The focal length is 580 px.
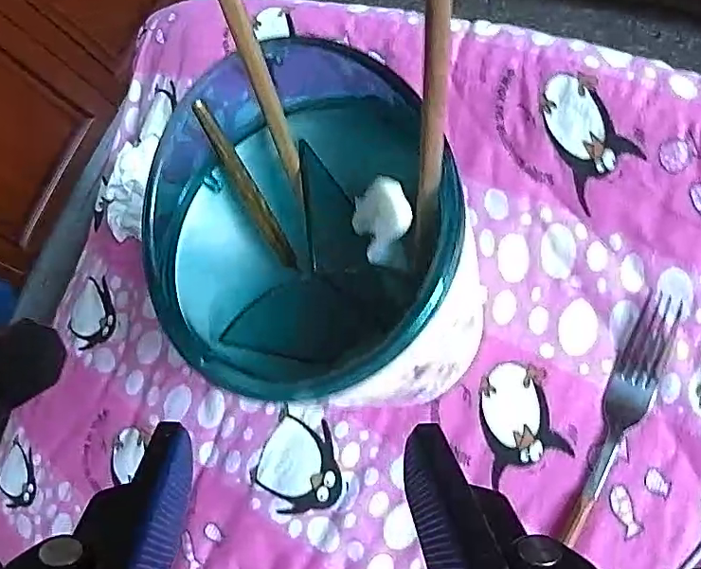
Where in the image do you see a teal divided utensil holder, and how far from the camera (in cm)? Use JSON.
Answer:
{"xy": [188, 283], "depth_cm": 22.2}

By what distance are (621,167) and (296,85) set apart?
148mm

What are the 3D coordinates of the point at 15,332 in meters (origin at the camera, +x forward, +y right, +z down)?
(0.128, -0.083, 0.012)

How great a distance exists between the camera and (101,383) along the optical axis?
35.4 cm

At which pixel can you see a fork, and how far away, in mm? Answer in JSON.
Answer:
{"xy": [624, 388], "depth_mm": 244}

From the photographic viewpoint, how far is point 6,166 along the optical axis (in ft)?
3.273

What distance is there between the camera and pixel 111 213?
365 millimetres

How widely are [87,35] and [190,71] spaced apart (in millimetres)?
891

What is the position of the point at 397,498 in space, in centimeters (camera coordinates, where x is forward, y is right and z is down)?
(26.7, 2.4, 10.2)

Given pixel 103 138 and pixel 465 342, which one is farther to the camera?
pixel 103 138

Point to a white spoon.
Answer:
[383,211]

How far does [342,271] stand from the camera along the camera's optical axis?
22.9cm

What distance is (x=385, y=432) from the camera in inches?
11.13

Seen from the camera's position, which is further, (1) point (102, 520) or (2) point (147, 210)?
(2) point (147, 210)

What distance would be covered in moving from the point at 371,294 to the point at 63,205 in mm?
1146

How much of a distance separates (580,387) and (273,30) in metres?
0.266

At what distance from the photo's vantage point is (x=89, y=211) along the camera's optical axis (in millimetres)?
1221

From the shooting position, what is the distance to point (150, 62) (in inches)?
16.17

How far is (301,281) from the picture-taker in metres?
0.241

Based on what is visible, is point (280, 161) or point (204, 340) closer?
point (204, 340)
